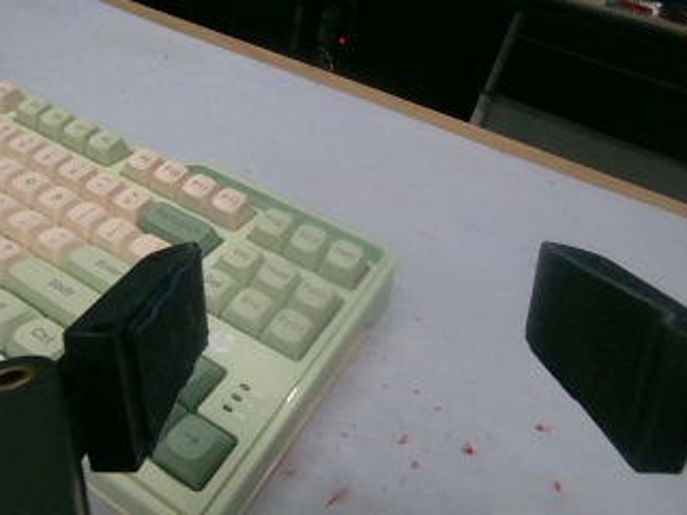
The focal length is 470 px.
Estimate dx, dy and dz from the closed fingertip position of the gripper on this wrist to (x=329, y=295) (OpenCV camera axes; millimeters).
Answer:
(-11, 9, 82)

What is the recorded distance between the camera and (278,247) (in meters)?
0.22

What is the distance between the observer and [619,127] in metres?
1.45

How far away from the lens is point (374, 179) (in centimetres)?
35.3

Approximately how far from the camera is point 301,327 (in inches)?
7.21

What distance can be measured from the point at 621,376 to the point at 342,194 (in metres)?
0.26

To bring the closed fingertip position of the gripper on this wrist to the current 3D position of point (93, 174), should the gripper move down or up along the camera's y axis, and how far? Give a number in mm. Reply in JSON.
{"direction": "up", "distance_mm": 48}

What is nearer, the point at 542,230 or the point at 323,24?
the point at 542,230

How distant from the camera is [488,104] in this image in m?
1.57

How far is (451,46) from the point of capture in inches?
63.73

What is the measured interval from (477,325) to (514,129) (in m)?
1.50

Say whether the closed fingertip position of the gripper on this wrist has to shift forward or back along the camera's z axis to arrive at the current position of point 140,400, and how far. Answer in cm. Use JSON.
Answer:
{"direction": "back", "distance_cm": 4.4}

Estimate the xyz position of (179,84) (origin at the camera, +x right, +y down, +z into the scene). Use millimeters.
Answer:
(-149, -157, 417)

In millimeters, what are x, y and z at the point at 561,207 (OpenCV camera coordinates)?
(175, -41, 379)

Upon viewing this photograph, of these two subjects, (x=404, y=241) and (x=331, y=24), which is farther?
(x=331, y=24)

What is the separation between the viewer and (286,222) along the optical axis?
0.723 feet

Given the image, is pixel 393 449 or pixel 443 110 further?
pixel 443 110

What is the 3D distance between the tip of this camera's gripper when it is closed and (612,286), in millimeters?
52

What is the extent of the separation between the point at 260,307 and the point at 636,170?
1645 millimetres

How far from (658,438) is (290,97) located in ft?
1.39

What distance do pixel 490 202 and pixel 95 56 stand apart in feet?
1.25

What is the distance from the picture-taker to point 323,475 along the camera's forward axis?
0.565ft

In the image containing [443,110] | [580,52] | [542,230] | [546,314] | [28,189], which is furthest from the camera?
[443,110]

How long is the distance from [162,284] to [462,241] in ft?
0.85

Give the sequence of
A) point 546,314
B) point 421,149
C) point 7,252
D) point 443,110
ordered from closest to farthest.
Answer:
1. point 546,314
2. point 7,252
3. point 421,149
4. point 443,110

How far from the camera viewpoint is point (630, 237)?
36.6 centimetres

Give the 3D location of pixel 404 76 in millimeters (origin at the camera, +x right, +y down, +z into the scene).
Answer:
(233, -693, 1785)
